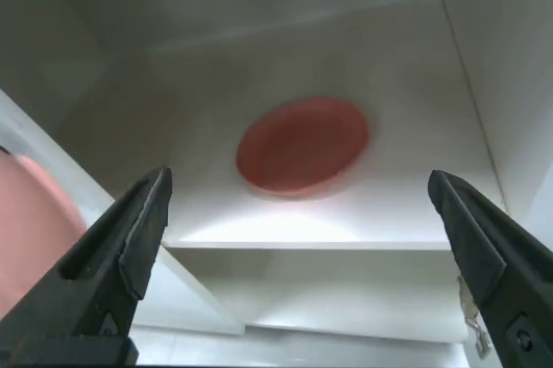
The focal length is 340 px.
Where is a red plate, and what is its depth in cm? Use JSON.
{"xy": [303, 145], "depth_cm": 43.6}
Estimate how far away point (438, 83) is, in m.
0.46
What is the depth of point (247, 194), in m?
0.43
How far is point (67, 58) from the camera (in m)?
0.71
